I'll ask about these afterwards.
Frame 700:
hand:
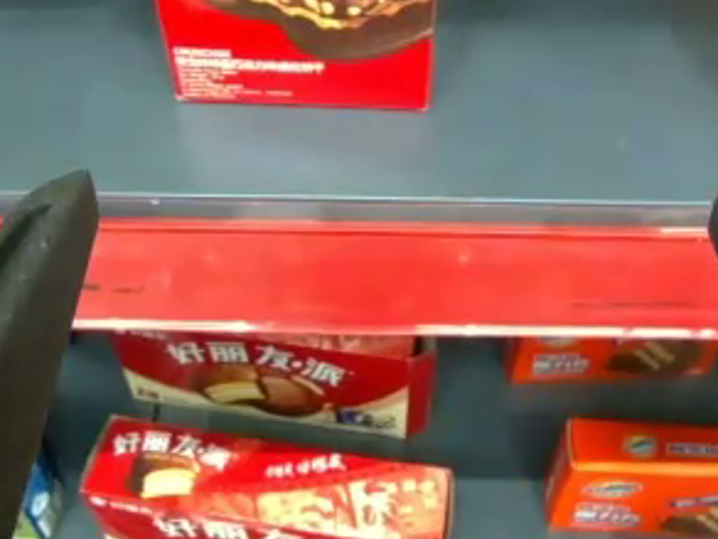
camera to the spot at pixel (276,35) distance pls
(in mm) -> 307
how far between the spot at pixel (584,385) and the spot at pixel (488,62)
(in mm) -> 449
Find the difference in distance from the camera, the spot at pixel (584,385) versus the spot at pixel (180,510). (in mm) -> 181
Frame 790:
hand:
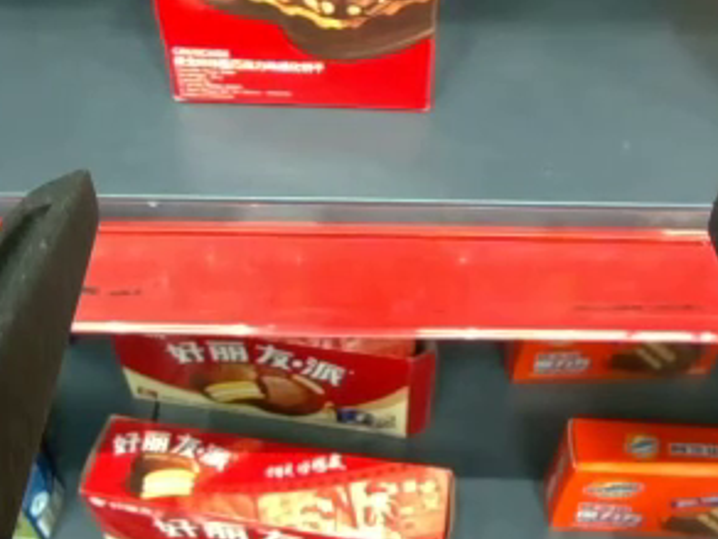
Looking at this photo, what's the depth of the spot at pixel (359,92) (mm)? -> 324
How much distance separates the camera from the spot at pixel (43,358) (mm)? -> 98
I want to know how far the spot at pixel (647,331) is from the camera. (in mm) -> 314
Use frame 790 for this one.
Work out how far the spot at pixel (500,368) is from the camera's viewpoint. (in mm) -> 737
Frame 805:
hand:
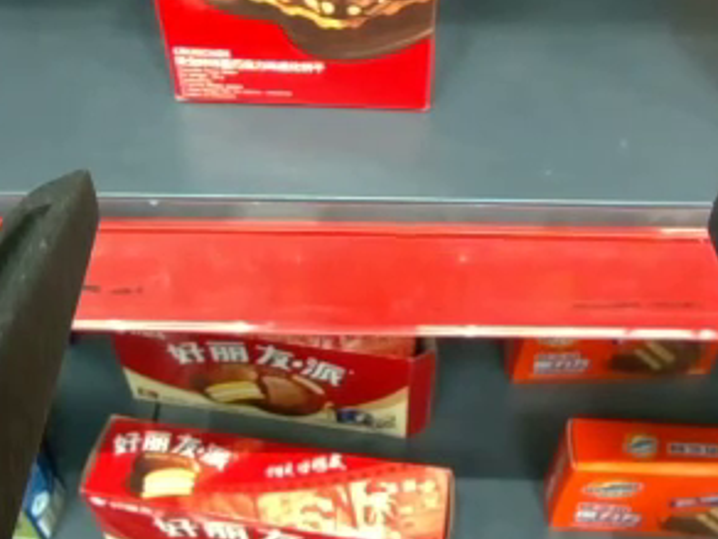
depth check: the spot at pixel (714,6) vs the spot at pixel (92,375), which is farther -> spot at pixel (92,375)
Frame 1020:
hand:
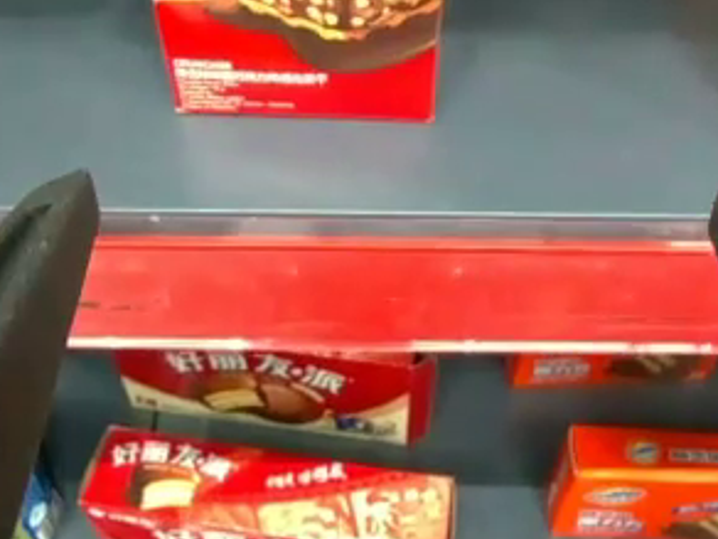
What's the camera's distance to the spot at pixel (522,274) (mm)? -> 298
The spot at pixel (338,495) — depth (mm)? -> 556
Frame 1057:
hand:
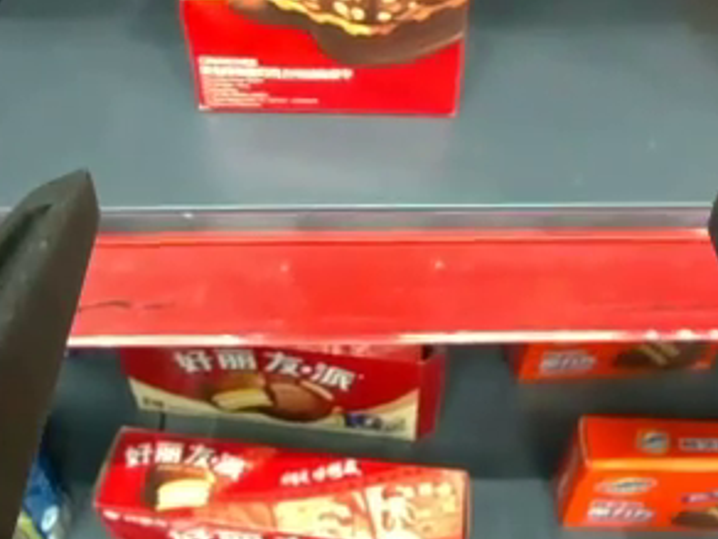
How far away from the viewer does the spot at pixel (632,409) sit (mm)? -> 710
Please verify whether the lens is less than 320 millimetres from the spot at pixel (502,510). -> no
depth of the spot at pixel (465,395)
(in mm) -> 722
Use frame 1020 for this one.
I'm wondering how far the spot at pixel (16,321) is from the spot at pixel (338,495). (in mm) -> 487
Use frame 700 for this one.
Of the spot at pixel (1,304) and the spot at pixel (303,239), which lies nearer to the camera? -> spot at pixel (1,304)
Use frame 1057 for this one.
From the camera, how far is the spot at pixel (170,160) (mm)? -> 305
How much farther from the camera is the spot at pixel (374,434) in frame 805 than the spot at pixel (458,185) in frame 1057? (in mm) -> 397
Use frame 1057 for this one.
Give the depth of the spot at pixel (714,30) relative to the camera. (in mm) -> 364
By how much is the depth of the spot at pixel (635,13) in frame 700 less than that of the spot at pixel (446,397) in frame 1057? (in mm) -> 350
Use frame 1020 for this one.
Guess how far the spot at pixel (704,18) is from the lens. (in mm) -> 370
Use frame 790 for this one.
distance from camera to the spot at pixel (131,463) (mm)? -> 560
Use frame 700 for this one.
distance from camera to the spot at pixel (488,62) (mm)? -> 350
